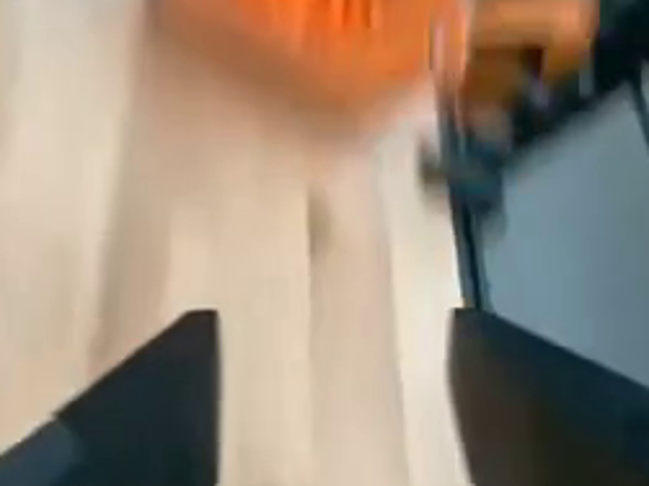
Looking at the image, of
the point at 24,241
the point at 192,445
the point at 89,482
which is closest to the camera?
the point at 89,482

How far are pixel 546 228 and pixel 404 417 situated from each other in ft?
5.776

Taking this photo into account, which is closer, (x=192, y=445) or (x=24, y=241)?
(x=192, y=445)

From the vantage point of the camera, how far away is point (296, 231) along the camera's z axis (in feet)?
1.247

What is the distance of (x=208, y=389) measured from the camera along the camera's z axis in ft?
0.295

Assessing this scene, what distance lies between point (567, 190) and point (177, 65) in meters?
1.939

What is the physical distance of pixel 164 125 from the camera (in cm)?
36.3

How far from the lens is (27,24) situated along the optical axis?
34.5 cm

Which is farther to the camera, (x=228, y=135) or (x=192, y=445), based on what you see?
(x=228, y=135)

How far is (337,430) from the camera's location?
0.341 meters

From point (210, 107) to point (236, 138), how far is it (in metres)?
0.019

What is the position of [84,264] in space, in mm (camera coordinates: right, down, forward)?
(-90, 8, 308)

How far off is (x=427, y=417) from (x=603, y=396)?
0.978 feet

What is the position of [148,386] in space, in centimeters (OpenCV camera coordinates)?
(-1.7, 1.4, 8.0)

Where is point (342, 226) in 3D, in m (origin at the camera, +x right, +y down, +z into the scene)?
(0.007, -0.008, 0.399)

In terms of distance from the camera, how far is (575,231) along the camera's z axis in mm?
2117

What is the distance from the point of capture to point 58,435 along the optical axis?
0.069 meters

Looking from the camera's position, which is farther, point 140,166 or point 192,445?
point 140,166

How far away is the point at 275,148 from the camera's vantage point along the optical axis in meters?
0.398

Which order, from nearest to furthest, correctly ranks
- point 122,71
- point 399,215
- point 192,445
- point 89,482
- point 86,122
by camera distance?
1. point 89,482
2. point 192,445
3. point 86,122
4. point 122,71
5. point 399,215

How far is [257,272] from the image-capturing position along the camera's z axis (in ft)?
1.167

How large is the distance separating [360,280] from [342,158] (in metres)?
0.068
